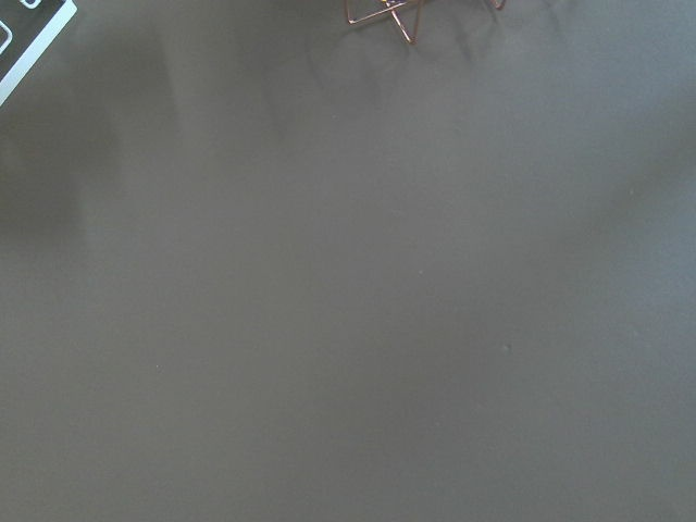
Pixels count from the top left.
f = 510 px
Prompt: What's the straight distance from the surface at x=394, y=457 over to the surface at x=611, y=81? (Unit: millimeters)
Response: 367 millimeters

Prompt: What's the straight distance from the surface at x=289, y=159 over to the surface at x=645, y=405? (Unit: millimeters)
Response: 335 millimeters

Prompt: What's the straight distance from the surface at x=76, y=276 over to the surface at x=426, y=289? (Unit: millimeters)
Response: 276 millimeters

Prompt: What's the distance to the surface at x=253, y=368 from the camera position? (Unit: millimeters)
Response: 382 millimeters

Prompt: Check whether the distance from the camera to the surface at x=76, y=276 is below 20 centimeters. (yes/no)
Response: no

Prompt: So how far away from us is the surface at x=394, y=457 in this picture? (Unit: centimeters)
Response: 36.6 centimeters

